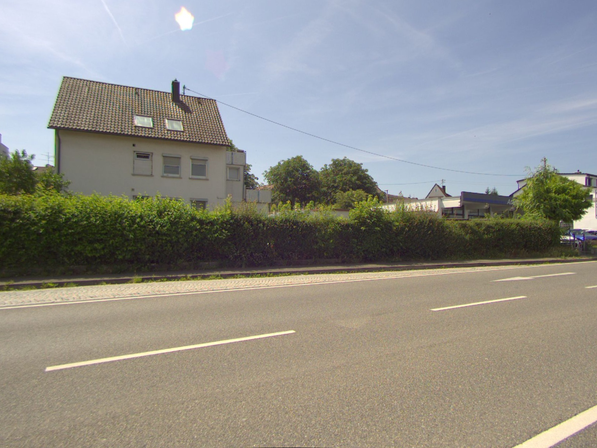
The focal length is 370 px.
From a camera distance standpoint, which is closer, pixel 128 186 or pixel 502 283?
pixel 502 283

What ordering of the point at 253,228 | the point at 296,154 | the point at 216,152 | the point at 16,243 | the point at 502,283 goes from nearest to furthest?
the point at 502,283 < the point at 16,243 < the point at 253,228 < the point at 216,152 < the point at 296,154

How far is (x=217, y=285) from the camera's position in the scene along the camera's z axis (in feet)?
29.9

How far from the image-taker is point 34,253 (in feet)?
35.3

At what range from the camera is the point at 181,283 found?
374 inches

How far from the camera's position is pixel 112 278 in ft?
34.1

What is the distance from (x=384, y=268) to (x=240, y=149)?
65.9 feet

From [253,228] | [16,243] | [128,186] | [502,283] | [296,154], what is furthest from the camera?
[296,154]

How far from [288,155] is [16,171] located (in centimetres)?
3694

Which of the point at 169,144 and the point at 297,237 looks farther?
the point at 169,144

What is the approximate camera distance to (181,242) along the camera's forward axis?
40.6 ft

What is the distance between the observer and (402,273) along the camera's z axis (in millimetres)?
12091

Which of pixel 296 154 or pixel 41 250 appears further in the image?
pixel 296 154

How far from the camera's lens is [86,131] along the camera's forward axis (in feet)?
75.4

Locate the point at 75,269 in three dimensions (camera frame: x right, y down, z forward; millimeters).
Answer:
(-6914, 1349, 11251)

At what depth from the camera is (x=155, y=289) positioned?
8487 millimetres

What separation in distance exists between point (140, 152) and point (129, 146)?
1373 mm

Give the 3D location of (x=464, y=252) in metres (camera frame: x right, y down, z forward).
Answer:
(7.77, 1.27, 17.41)

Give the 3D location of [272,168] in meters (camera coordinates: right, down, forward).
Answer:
(-3.69, -7.49, 52.11)

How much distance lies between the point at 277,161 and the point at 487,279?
46.9 metres

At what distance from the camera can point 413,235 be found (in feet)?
52.9

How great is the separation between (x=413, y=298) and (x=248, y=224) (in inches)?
285

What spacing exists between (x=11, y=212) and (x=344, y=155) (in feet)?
168
